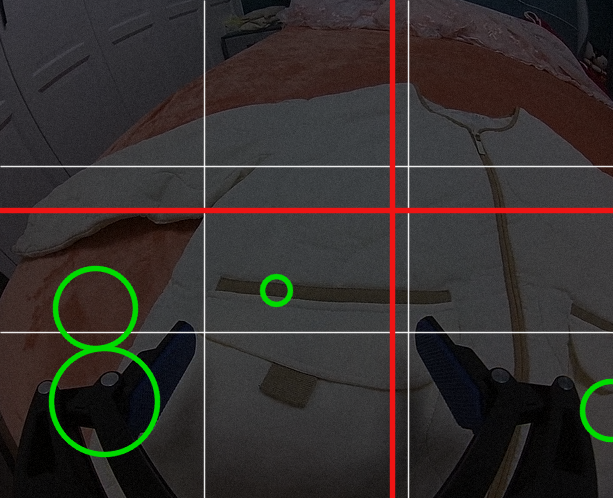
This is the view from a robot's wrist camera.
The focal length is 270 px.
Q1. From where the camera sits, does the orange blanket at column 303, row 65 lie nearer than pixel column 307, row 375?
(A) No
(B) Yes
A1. (A)

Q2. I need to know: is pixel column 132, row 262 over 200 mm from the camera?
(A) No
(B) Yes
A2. (B)

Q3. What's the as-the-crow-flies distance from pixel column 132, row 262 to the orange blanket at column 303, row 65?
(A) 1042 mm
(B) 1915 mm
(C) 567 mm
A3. (C)

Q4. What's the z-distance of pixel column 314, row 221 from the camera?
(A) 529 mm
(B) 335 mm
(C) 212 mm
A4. (C)

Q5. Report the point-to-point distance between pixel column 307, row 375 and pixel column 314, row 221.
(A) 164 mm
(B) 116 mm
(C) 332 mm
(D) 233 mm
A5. (B)

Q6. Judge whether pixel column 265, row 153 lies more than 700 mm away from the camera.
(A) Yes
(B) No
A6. (B)

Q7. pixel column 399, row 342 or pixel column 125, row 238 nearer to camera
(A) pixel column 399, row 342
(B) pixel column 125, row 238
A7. (A)

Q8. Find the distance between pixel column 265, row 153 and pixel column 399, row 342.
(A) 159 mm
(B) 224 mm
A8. (B)

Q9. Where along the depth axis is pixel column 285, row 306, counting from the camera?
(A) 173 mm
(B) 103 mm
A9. (A)

